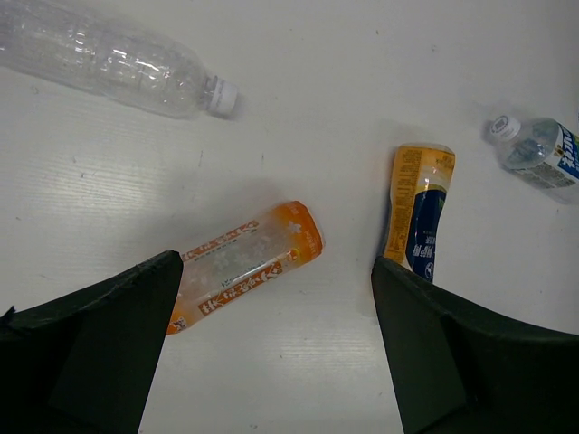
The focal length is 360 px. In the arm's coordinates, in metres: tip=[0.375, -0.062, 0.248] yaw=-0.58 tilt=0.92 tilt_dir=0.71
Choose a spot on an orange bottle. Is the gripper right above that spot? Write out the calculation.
Orange bottle: at (245, 262)
Spot straight below the gripper: (210, 233)
Gap right in the picture ≈ 0.024 m
Gap up in the picture ≈ -0.024 m
Picture right, in the arm's axes = (cos(yaw), sin(yaw)) = (cos(-0.58), sin(-0.58)) = (0.836, -0.548)
Picture up, in the arm's axes = (-sin(yaw), cos(yaw)) = (0.548, 0.836)
Move = gap right × picture right + gap up × picture up = 0.024 × (0.836, -0.548) + (-0.024) × (0.548, 0.836) = (0.007, -0.033) m
New position = tip + move = (0.375, -0.062) + (0.007, -0.033) = (0.382, -0.095) m
Length of the move = √(0.007² + (-0.033)²) = 0.034 m
Lined up (within 0.02 m)? 0.034 ≥ 0.02, so no
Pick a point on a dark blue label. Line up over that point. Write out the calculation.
Dark blue label: at (418, 217)
Spot straight below the gripper: (210, 233)
Gap right in the picture ≈ 0.210 m
Gap up in the picture ≈ 0.018 m
Picture right, in the arm's axes = (cos(yaw), sin(yaw)) = (cos(-0.58), sin(-0.58)) = (0.836, -0.548)
Picture up, in the arm's axes = (-sin(yaw), cos(yaw)) = (0.548, 0.836)
Move = gap right × picture right + gap up × picture up = 0.210 × (0.836, -0.548) + 0.018 × (0.548, 0.836) = (0.185, -0.100) m
New position = tip + move = (0.375, -0.062) + (0.185, -0.100) = (0.560, -0.162) m
Length of the move = √(0.185² + (-0.100)²) = 0.210 m
Lined up before the move (within 0.02 m)? 0.210 ≥ 0.02, so no
